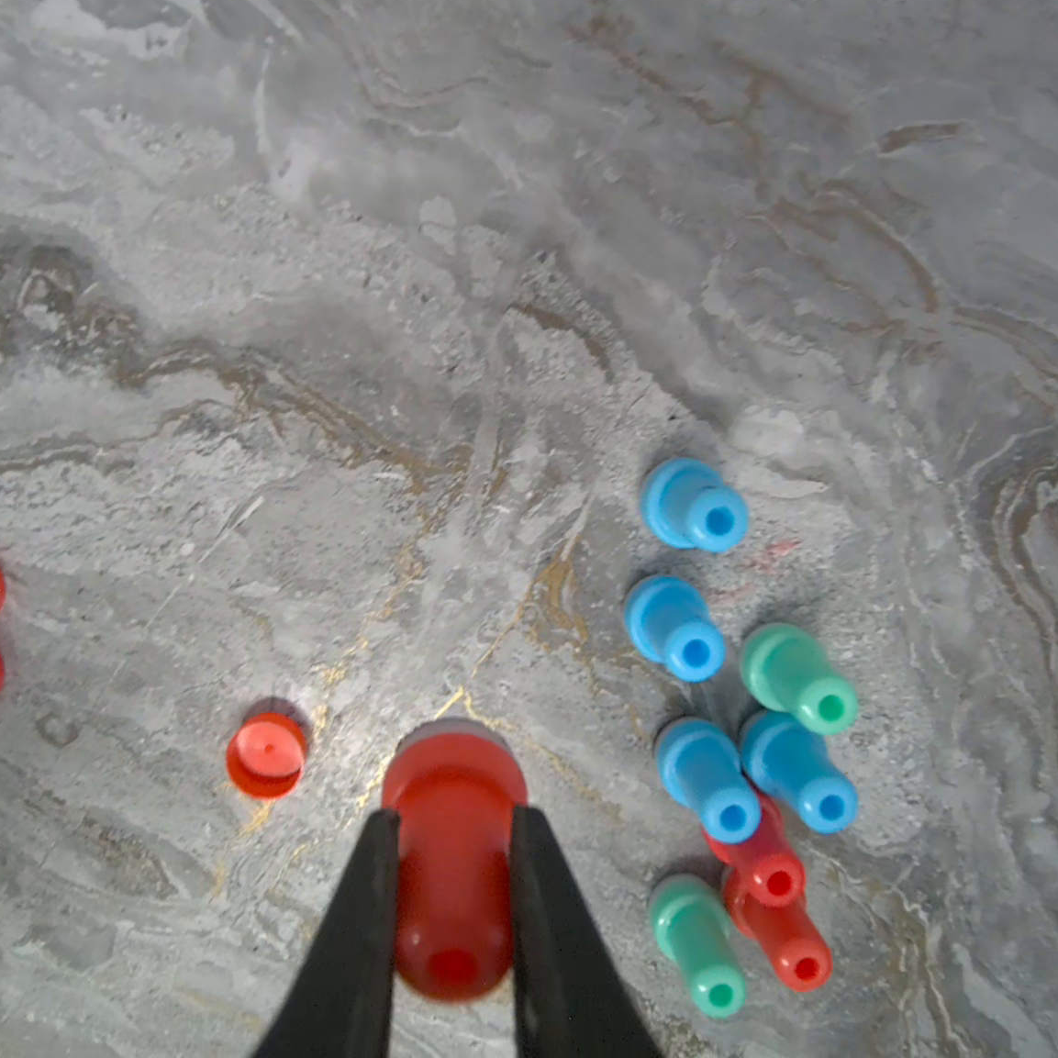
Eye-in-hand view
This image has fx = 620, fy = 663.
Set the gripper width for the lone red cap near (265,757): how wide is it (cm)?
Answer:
About 2.7 centimeters, judging by the image.
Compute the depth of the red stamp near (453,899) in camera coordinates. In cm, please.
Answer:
Its depth is about 7.9 centimeters.
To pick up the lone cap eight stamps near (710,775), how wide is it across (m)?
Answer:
Somewhere near 0.024 meters.
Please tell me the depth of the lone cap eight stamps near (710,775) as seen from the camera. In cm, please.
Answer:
Roughly 18.9 centimeters.
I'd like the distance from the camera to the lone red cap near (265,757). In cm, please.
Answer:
It's about 21.4 centimeters away.
